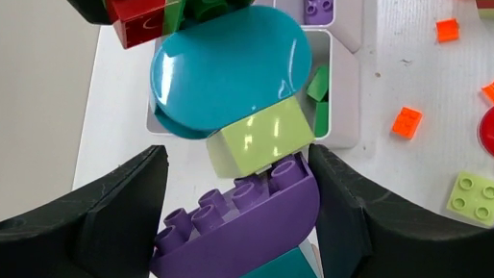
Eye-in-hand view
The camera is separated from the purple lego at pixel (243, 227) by 12.2 cm.
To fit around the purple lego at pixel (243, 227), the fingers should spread 3.0 cm.
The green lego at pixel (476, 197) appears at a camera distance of 27.7 cm.
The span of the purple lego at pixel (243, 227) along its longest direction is 6.1 cm.
